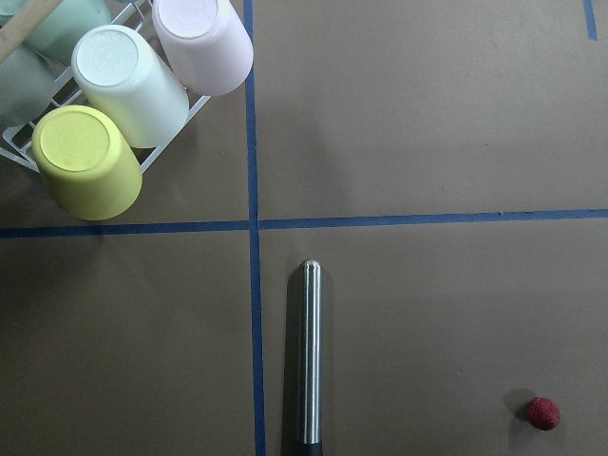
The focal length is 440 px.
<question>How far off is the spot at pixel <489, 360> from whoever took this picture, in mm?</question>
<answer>455mm.</answer>
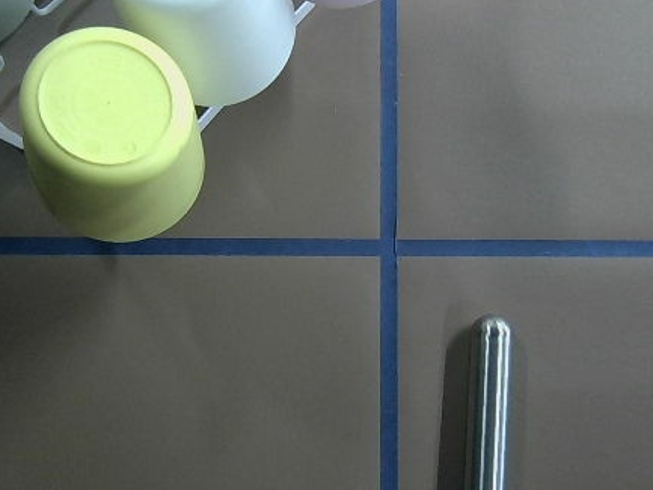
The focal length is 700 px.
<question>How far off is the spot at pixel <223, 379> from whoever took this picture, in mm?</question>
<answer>395mm.</answer>
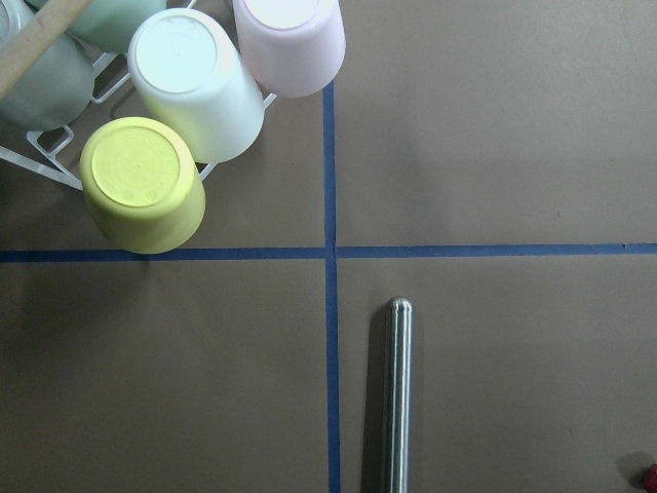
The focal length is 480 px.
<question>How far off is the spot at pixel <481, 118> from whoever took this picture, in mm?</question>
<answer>428mm.</answer>
